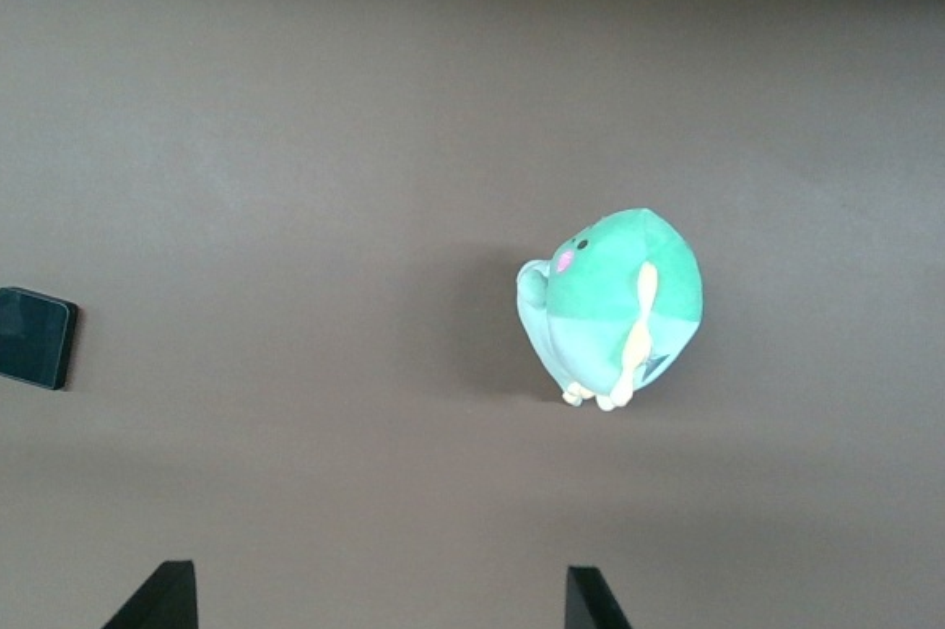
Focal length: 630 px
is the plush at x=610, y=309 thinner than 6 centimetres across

No.

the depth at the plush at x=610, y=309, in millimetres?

~401 millimetres.

